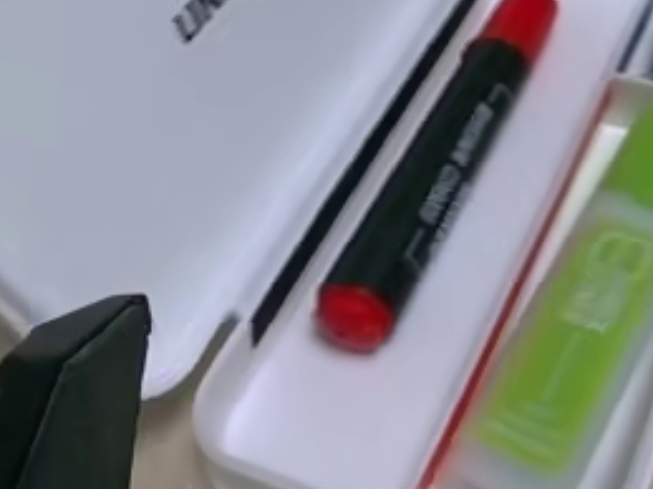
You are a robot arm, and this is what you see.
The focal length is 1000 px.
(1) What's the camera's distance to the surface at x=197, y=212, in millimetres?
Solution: 216 millimetres or so.
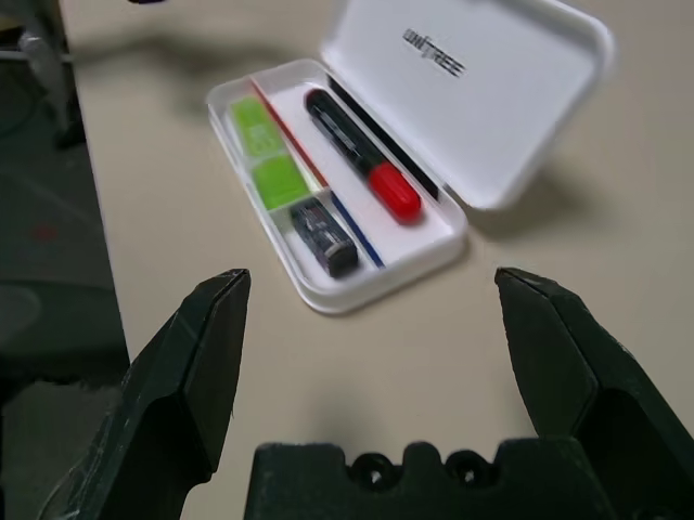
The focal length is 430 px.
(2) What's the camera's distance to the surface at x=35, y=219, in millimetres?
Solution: 1359 millimetres or so.
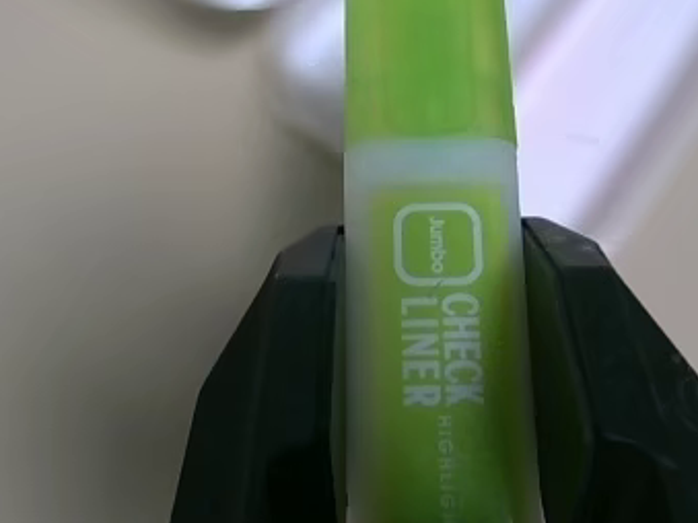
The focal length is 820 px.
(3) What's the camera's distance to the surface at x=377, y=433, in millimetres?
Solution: 103 millimetres or so.
